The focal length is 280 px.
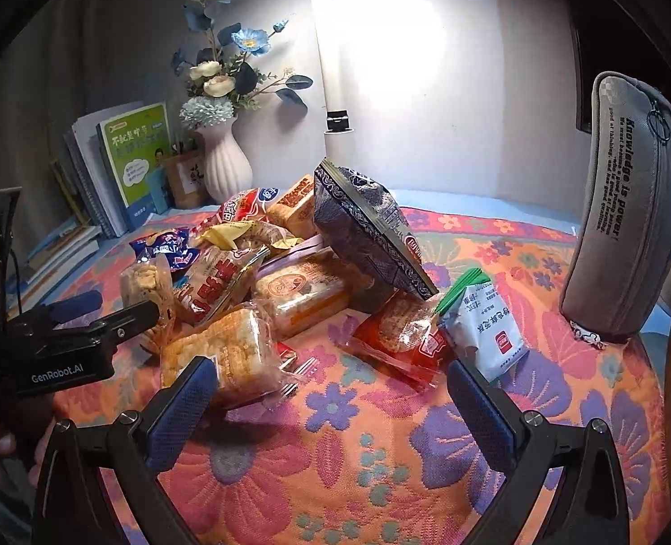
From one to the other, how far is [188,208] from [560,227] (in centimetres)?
69.0

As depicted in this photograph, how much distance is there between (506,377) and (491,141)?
378 mm

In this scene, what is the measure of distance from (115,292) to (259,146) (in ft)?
1.22

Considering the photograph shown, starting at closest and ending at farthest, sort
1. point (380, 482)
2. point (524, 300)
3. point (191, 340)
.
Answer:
point (380, 482) < point (191, 340) < point (524, 300)

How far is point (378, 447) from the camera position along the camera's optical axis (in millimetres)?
125

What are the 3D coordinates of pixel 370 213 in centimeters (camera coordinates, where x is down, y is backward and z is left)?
(-3.5, -16.1, -2.1)

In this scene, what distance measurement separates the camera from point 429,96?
0.35 m

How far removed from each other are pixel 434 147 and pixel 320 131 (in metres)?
0.20

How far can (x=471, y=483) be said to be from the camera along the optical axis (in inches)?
3.77

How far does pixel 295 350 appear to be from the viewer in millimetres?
189

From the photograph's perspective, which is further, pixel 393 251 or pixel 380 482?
pixel 393 251

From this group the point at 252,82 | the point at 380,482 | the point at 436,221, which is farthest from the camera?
the point at 252,82

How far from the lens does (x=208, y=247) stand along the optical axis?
0.23 m

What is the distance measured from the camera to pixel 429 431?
128mm

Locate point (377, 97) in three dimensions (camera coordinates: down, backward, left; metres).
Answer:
(-0.283, -0.376, -0.068)

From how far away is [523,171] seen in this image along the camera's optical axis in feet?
1.18

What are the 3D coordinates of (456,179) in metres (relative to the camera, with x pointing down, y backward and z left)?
(-0.157, -0.415, -0.205)

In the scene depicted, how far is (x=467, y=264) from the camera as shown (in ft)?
0.80

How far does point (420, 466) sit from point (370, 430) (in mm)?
36

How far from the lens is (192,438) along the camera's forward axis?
0.432 feet

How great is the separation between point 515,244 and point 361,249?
20.7cm

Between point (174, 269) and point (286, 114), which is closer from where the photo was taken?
point (174, 269)

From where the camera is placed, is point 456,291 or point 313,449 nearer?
point 313,449
